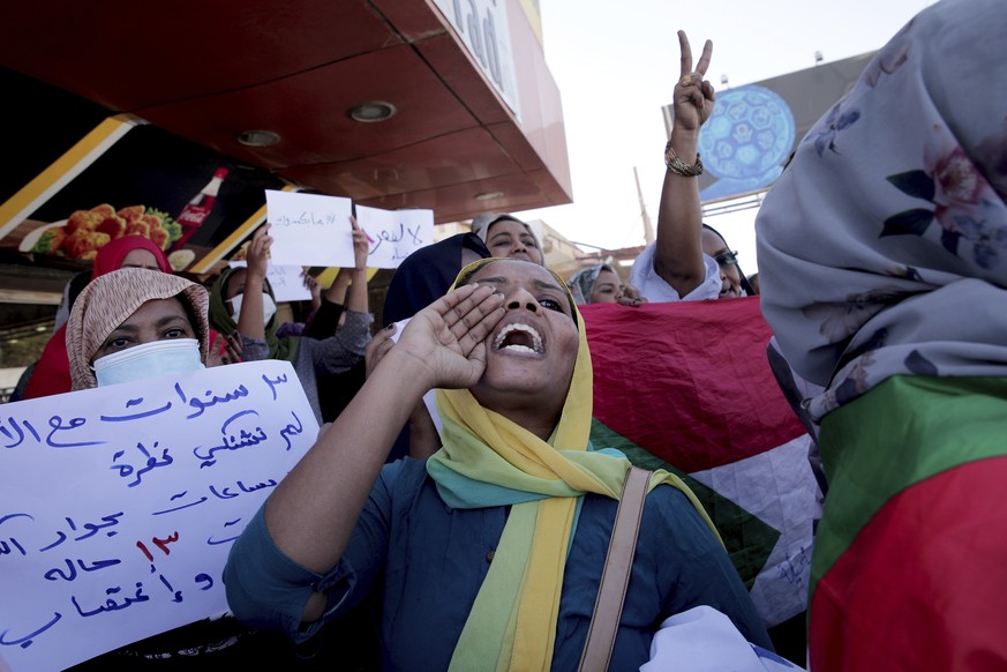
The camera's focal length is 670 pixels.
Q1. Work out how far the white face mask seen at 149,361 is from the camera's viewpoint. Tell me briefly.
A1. Looks like 888 mm.

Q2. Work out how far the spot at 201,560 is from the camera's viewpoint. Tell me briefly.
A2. Looks like 787 mm.

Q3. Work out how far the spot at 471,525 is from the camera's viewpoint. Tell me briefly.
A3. Looks like 747 mm.

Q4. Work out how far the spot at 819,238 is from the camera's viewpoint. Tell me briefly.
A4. Looks like 507 mm.

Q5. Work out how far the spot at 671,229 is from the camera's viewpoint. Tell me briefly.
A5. Looks like 1131 mm.

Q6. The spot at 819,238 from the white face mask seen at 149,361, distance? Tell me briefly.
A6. Roughly 810 mm.

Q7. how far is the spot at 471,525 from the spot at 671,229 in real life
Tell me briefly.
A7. Around 634 mm.

